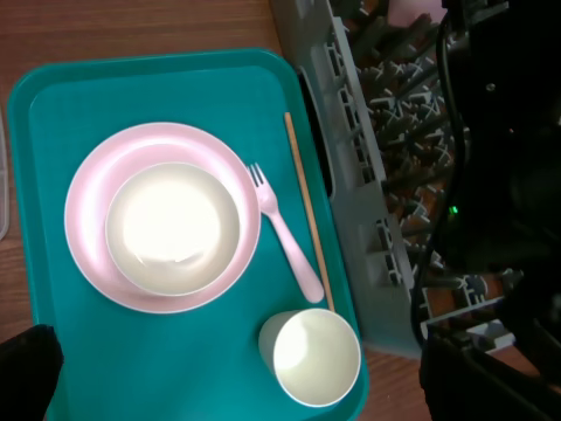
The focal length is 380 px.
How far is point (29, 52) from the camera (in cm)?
38.7
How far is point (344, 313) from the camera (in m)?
0.400
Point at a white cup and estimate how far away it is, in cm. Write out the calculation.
Location: (309, 344)
Edges: (276, 378), (351, 328)
Apparent size = √((351 − 276)² + (378 − 328)²) = 90 px
Physical size ≈ 8.2 cm
Distance = focal length × physical size / apparent size = 380 × 8.2 / 90 = 34.6 cm
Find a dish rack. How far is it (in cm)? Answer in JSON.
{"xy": [374, 62], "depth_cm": 45.1}
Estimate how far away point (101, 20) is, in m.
0.409
